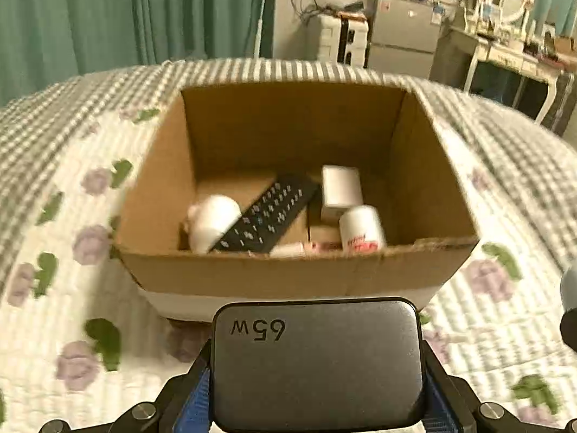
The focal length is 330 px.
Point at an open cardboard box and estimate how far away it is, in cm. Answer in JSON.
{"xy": [297, 268], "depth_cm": 17.7}
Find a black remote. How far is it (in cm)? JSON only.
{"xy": [267, 214], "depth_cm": 27.3}
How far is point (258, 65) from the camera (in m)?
0.504
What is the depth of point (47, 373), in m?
0.184
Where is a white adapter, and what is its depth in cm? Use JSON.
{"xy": [341, 185], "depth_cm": 31.7}
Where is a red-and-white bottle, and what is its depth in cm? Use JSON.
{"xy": [362, 228], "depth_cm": 26.1}
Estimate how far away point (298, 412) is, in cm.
9.0
